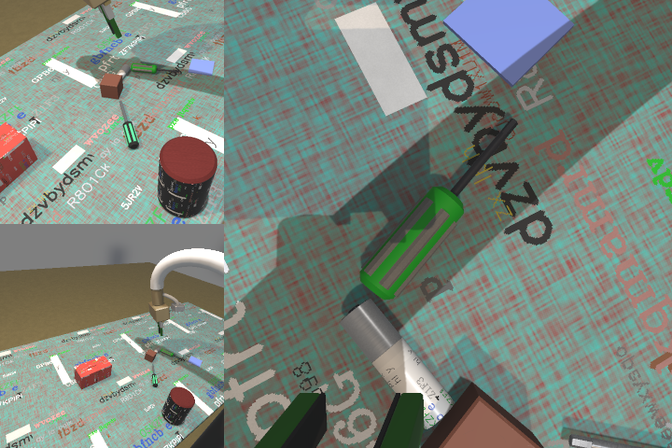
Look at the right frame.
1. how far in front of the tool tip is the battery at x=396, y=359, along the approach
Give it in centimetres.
The battery at x=396, y=359 is 9.3cm ahead.
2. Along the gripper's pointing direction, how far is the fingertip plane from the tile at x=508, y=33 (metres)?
Still 0.166m.
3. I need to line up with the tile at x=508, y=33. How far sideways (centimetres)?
4.4cm to the right.
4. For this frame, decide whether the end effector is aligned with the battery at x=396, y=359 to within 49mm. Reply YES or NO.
YES
